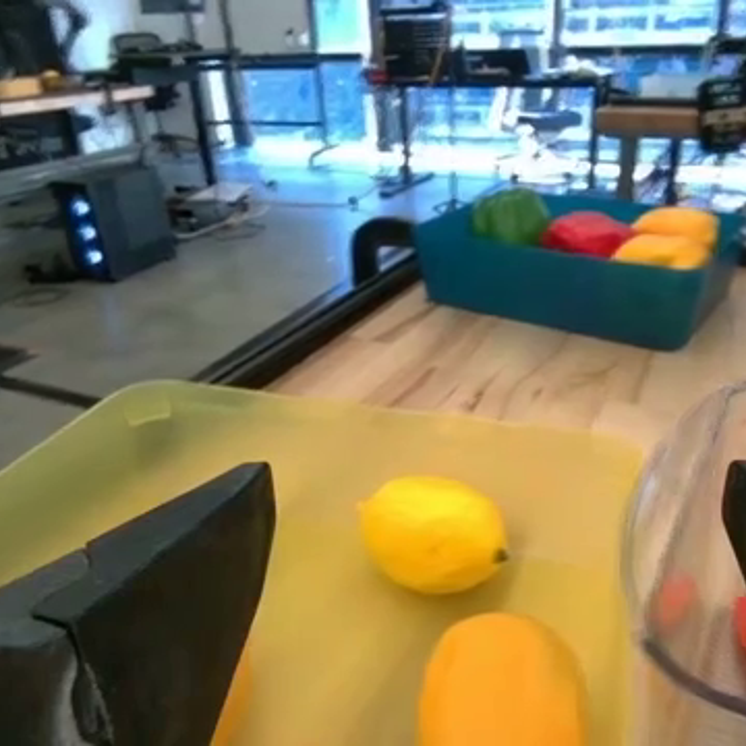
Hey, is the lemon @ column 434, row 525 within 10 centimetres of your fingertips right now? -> No.
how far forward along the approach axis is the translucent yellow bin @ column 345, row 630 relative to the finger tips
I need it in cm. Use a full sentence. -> Only counting the approach direction, the translucent yellow bin @ column 345, row 630 is forward of the fingertip plane by 13.3 centimetres.
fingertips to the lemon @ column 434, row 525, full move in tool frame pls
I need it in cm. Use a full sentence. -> You'd move 1.2 centimetres to the left, 9.4 centimetres down and 14.2 centimetres forward.
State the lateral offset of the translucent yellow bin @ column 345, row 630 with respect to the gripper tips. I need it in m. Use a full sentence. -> The sideways correction needed to align the end effector with the translucent yellow bin @ column 345, row 630 is 0.050 metres to the left.
